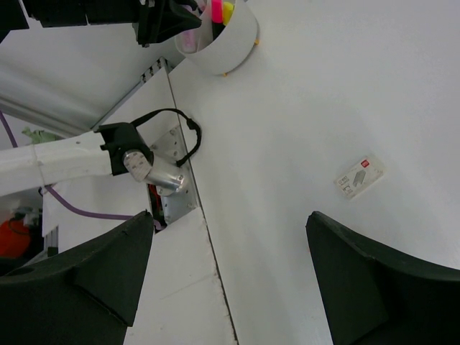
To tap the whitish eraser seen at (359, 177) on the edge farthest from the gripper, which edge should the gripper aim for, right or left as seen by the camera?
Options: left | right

right

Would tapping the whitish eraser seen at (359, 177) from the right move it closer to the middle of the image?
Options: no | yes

yes

